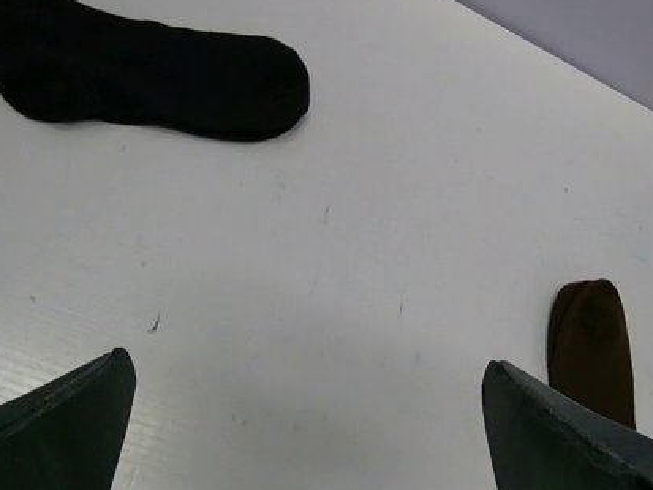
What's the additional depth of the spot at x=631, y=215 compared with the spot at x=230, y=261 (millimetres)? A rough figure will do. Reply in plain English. Relative to the spot at x=230, y=261, the spot at x=631, y=215 is further back by 145mm.
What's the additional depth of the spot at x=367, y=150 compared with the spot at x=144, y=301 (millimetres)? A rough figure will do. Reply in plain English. Relative to the spot at x=144, y=301, the spot at x=367, y=150 is further back by 102mm.
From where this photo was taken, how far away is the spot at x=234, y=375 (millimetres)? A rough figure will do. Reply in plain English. The spot at x=234, y=375 sits 374mm from the camera.
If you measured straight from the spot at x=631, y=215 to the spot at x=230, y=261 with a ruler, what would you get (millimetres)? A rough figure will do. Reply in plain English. The distance separating the spot at x=631, y=215 and the spot at x=230, y=261 is roughly 365mm.
